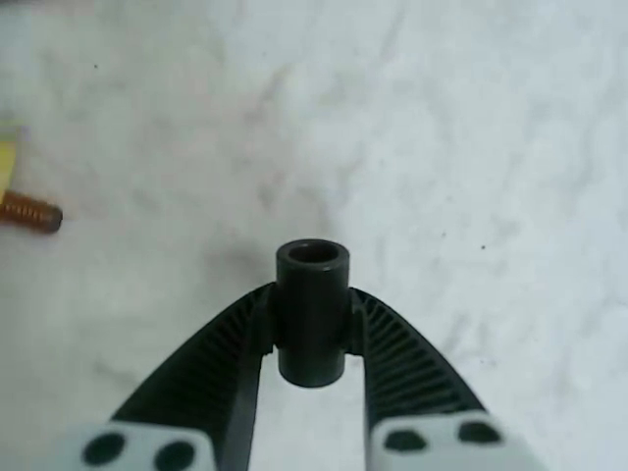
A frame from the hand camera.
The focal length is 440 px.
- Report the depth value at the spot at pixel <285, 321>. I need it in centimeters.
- 12.0 centimeters
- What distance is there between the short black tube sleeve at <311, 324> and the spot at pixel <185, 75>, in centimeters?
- 8.8 centimeters
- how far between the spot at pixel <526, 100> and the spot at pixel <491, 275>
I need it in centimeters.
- 6.0 centimeters
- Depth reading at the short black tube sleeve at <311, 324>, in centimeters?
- 11.7 centimeters
